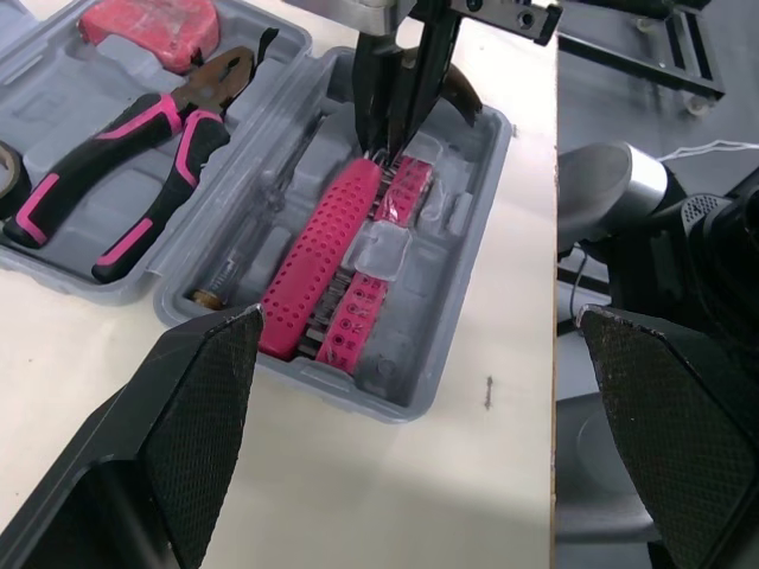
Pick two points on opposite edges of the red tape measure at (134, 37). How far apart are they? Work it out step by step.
Physical size ~ 6.8 cm
Opposite edges: (83, 37), (219, 37)
Apparent size = 219 - 83 = 136 px
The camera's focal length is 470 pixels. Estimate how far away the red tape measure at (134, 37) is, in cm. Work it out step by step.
Distance = focal length * physical size / apparent size = 470 * 6.8 / 136 = 23.5 cm
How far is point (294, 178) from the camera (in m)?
0.229
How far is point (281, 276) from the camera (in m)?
0.196
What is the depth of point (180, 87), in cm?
23.5
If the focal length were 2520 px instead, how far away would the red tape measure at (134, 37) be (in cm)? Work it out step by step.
Distance = focal length * physical size / apparent size = 2520 * 6.8 / 136 = 126.0 cm
